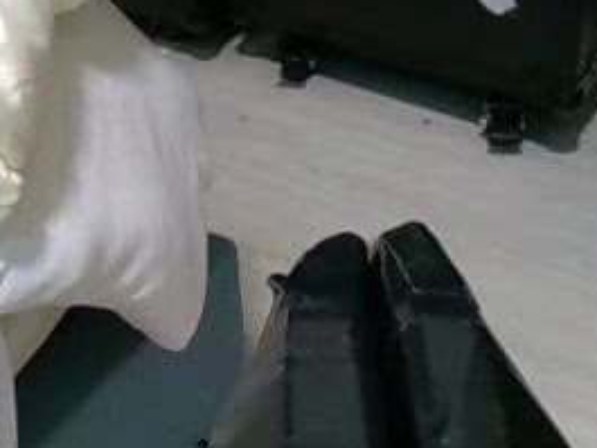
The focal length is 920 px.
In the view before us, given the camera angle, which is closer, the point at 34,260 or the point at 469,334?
the point at 469,334

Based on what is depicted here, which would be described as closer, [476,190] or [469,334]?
[469,334]

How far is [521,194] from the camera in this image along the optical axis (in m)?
0.984

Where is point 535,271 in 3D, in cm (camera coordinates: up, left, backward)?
(-4.5, -22.9, -89.9)

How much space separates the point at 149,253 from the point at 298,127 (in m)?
0.677

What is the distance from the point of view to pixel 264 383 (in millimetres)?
78

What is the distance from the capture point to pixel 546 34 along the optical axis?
3.075 ft

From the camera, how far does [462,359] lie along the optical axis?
0.078m

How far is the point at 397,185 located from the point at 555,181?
0.558 feet

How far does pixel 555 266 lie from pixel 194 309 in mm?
504

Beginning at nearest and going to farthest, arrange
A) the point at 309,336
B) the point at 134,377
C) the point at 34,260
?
the point at 309,336 → the point at 34,260 → the point at 134,377

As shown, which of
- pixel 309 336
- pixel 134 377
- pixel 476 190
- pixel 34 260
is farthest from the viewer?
pixel 476 190

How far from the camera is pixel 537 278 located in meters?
0.891

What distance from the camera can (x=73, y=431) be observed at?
1.729 ft

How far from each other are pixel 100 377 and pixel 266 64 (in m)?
0.755

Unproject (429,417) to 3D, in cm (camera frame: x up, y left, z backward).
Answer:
(-1.5, -1.0, -7.2)

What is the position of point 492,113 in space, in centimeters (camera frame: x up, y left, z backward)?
(12.5, -21.7, -103.0)

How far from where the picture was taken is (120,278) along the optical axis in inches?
17.13

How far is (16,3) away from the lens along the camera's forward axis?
1.174 feet

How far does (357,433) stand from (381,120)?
1.052 meters

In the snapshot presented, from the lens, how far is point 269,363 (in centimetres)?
8.0

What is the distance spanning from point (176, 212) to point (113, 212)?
0.196 feet

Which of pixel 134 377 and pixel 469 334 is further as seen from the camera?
pixel 134 377
